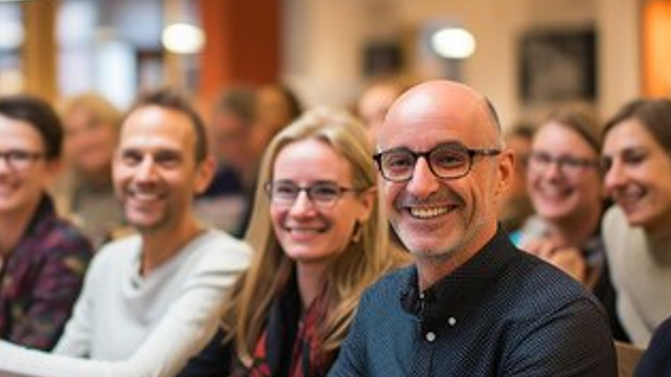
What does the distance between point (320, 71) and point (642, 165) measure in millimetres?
11135

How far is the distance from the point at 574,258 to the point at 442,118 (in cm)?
183

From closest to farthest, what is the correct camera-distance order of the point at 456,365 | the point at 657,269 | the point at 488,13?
1. the point at 456,365
2. the point at 657,269
3. the point at 488,13

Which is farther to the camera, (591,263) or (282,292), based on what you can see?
(591,263)

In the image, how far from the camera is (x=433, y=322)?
2.23 metres

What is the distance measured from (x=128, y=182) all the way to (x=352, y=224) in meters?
0.75

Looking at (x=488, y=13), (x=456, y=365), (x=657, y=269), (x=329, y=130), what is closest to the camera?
(x=456, y=365)

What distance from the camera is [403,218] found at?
2269 millimetres

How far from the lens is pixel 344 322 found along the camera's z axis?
270 cm

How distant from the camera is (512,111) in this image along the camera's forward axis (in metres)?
12.7

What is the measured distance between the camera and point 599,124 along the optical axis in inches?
171

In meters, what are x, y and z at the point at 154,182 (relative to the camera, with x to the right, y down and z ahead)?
(-0.38, -0.01, 3.38)

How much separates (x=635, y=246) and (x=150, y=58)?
11.8m

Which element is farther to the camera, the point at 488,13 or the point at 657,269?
the point at 488,13

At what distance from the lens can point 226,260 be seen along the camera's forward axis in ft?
10.4

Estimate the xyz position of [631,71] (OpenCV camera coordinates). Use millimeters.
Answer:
(2042, -809, 11182)

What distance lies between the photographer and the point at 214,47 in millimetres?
9916

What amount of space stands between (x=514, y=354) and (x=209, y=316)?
1.11 metres

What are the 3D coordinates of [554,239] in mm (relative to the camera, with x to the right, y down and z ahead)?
(592, 138, 4353)

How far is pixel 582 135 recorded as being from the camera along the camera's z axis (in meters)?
4.26

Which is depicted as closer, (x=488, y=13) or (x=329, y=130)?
(x=329, y=130)

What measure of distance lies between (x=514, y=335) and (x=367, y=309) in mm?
317

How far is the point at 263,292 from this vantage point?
9.77 ft
